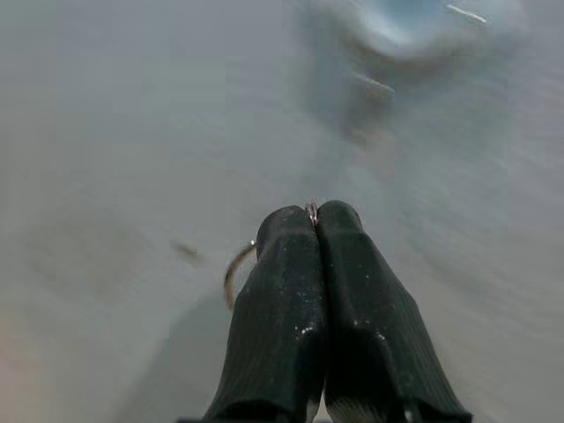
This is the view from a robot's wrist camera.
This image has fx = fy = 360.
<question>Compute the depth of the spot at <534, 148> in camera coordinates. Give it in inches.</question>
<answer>3.5</answer>
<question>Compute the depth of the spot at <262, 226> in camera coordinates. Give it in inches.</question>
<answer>4.4</answer>
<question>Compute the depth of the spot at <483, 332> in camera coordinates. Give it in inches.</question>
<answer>4.1</answer>
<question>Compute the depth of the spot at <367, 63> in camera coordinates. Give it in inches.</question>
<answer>3.9</answer>
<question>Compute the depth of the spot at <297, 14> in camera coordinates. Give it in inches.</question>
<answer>4.1</answer>
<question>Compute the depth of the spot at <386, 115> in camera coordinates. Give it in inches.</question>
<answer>4.0</answer>
